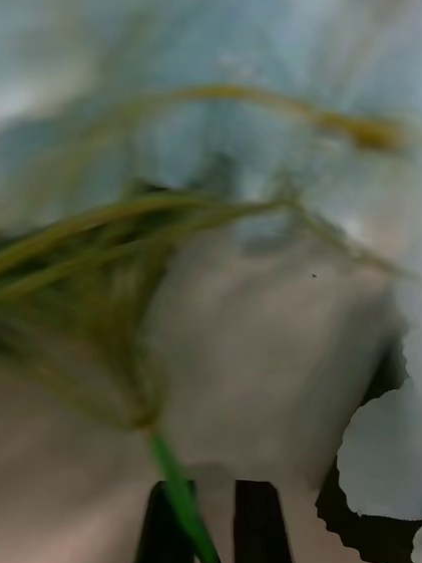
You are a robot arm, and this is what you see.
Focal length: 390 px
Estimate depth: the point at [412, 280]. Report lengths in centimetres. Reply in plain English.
About 12.7 cm from the camera.
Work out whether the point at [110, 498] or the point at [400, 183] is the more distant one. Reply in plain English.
The more distant is the point at [400, 183].
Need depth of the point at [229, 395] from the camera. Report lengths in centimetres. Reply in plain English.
Maybe 11.2 cm.
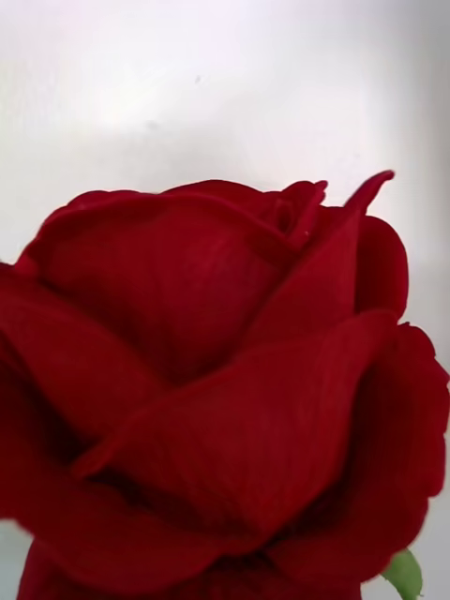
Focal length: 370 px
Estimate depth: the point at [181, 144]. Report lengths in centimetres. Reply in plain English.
About 10.7 cm from the camera.
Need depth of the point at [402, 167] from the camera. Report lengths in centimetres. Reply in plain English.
Maybe 10.5 cm.
